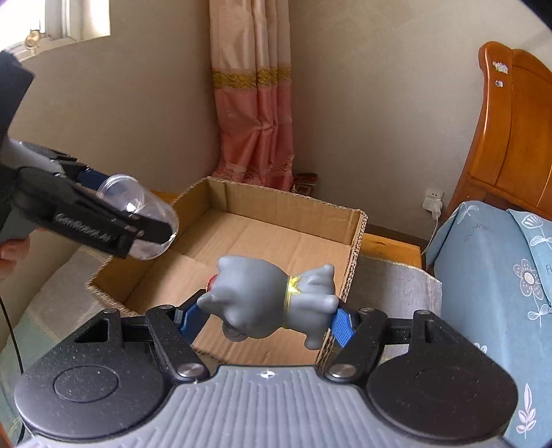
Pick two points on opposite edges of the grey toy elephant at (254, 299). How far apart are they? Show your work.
True span ≈ 6.3 cm
Edge pixels: (203, 294), (336, 308)
Apparent span = √((336 − 203)² + (308 − 294)²) = 134 px
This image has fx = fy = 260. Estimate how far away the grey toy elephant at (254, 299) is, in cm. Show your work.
Distance from the camera = focal length × true span ÷ apparent span = 260 × 6.3 ÷ 134 = 12.2 cm
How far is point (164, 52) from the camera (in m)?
0.48
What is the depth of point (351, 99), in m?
0.84
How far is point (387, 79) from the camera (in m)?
0.73
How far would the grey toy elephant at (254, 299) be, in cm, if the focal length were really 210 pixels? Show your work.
Distance from the camera = focal length × true span ÷ apparent span = 210 × 6.3 ÷ 134 = 9.9 cm
